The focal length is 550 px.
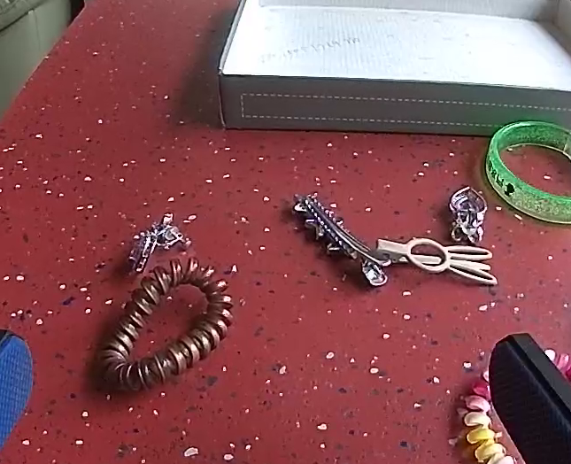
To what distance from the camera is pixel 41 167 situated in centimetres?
29.5

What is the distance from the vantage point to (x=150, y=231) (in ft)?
0.764

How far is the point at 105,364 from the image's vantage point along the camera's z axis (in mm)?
191

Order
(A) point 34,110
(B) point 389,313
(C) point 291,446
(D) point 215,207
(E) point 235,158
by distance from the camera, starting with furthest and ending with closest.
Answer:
(A) point 34,110 → (E) point 235,158 → (D) point 215,207 → (B) point 389,313 → (C) point 291,446

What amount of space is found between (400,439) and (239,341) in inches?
2.83

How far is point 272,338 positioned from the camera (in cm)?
20.9

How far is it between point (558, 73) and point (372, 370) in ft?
0.971

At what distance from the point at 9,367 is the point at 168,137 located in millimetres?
229

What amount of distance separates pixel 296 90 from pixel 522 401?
22.8 cm

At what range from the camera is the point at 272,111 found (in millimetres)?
302

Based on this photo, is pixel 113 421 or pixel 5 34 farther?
pixel 5 34

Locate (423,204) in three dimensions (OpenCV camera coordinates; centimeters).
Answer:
(6.8, -1.3, 26.5)

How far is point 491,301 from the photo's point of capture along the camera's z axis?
21.9 centimetres

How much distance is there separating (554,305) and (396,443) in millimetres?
97

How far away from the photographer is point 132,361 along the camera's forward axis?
18.8 cm

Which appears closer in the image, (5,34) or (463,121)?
(463,121)

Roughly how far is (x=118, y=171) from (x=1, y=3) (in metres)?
0.760

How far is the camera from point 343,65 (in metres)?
0.362

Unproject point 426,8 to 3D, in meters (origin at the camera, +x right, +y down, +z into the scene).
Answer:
(0.129, -0.198, 0.450)

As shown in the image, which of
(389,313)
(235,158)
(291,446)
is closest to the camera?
(291,446)

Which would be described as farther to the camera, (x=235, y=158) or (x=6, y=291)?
(x=235, y=158)

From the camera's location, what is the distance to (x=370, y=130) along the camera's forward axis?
0.308m

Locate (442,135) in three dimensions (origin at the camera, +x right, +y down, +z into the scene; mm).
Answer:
(93, -56, 309)
